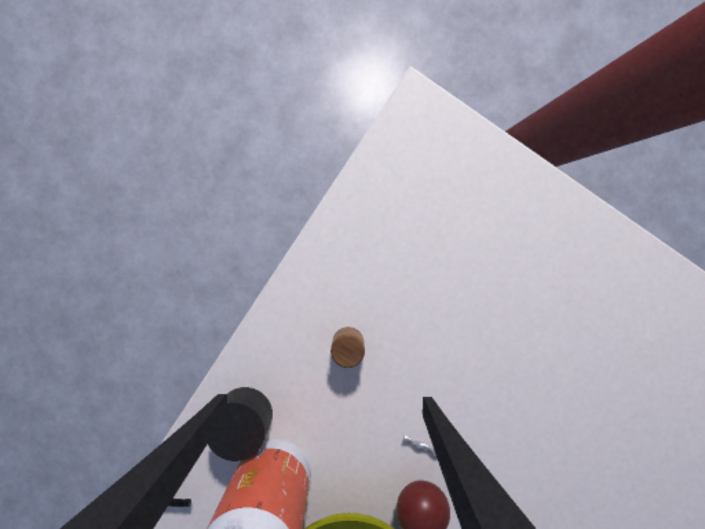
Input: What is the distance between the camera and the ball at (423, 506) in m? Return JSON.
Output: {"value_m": 0.311}
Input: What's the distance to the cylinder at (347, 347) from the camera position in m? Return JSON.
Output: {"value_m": 0.311}
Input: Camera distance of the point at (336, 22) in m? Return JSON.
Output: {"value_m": 0.970}
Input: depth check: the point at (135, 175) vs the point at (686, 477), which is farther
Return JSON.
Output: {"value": "point at (135, 175)"}
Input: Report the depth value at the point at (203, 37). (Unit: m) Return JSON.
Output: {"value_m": 0.973}
